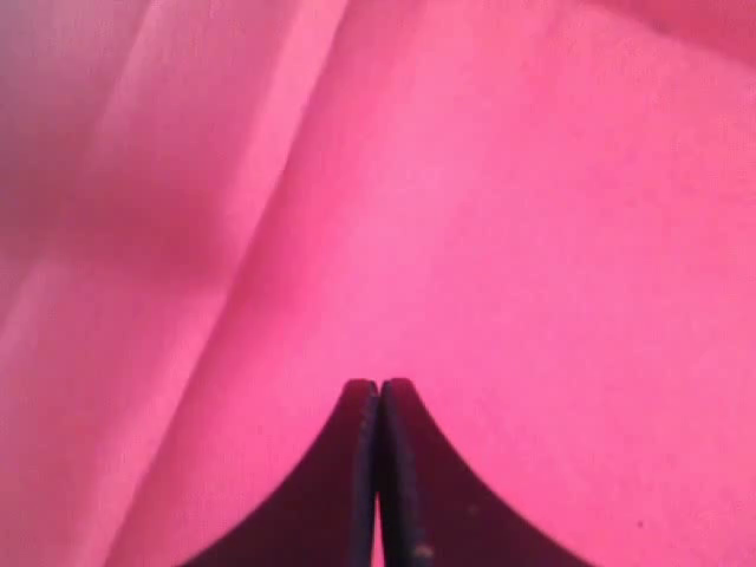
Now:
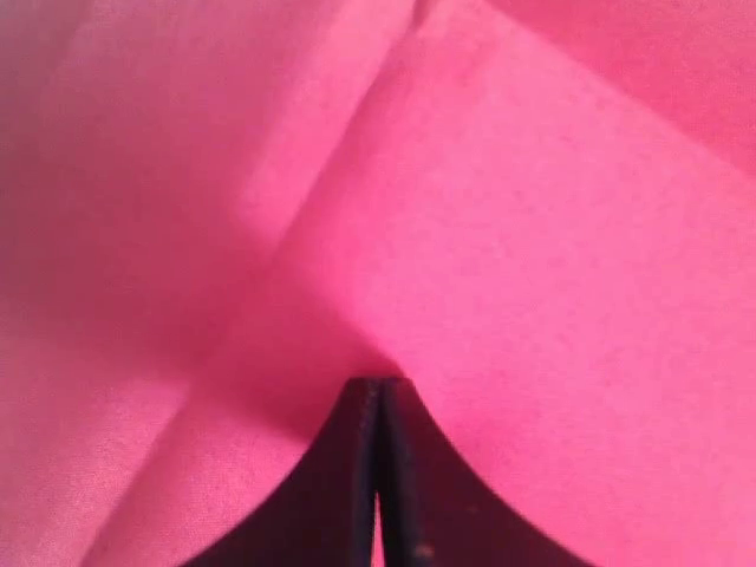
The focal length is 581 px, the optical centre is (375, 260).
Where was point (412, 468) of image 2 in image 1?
on the gripper
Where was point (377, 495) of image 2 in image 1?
on the gripper
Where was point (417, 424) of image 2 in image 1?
on the gripper
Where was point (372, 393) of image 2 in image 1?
on the gripper
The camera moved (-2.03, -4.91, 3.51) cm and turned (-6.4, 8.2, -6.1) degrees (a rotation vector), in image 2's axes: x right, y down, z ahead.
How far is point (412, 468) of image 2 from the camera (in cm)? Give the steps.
In image 1: it moves with the camera, so can't triangulate
Depth by eye ~ 8.3 cm
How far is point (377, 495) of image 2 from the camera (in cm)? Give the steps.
In image 1: it moves with the camera, so can't triangulate
Depth by eye ~ 10.4 cm
